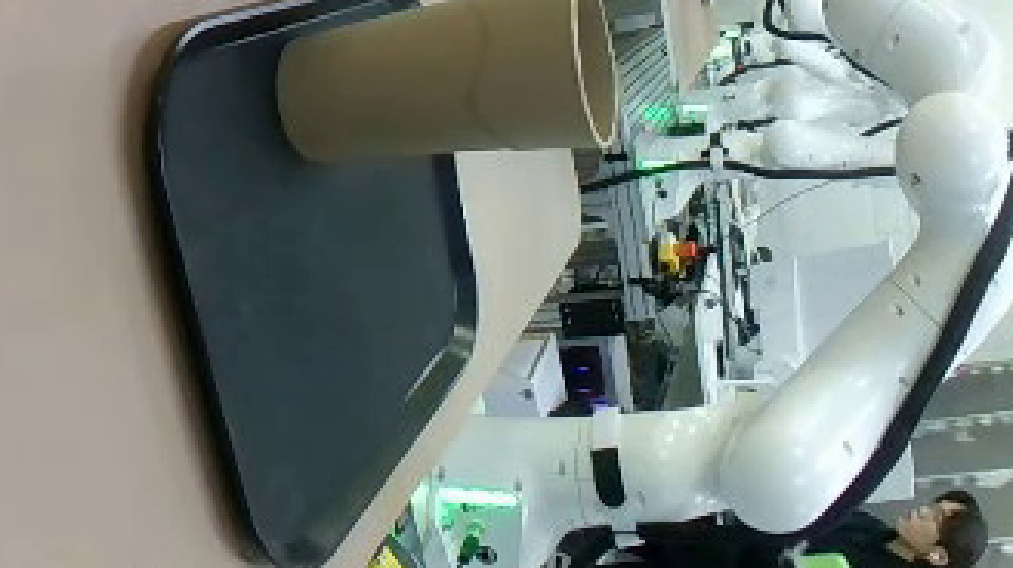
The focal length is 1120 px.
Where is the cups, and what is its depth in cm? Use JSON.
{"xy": [446, 63], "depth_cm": 51.4}
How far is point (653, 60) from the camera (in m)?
2.852
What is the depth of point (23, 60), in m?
0.373
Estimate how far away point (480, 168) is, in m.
0.857
